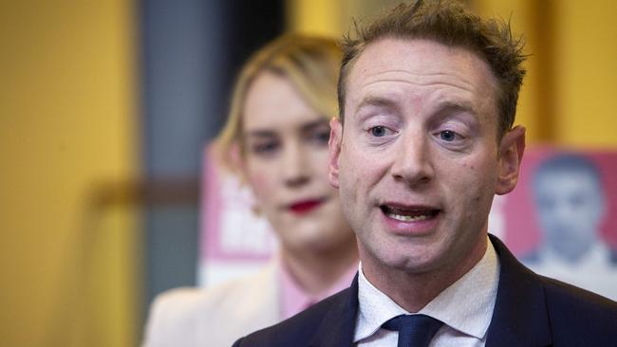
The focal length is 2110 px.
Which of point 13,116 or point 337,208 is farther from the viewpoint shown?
point 13,116

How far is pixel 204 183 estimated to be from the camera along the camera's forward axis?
19.9 feet

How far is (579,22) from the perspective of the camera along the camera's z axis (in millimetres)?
6826

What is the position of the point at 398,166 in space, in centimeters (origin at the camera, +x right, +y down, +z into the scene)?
(12, -1, 291)

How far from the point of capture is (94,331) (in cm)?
806

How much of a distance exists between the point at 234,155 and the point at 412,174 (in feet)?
7.52

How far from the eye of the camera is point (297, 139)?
4.77m

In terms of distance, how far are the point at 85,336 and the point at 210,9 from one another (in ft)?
4.43

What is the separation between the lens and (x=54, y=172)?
8.35 meters

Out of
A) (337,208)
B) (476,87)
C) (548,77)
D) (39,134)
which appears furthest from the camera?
(39,134)

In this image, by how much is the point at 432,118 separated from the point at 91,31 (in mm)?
5550

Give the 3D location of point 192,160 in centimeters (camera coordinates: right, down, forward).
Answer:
(-44, -5, 791)

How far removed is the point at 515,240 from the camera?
5257 mm

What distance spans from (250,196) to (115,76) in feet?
8.98

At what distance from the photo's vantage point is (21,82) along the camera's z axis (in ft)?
27.4

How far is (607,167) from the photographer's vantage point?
17.1ft

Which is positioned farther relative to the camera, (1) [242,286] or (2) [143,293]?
(2) [143,293]

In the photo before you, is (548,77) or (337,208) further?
(548,77)

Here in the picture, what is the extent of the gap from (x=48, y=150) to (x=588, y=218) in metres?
3.66

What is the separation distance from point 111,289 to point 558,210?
122 inches

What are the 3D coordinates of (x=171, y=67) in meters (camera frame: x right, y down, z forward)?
(-0.52, -0.40, 7.93)

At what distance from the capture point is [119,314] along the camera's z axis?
316 inches

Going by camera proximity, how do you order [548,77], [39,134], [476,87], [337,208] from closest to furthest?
1. [476,87]
2. [337,208]
3. [548,77]
4. [39,134]
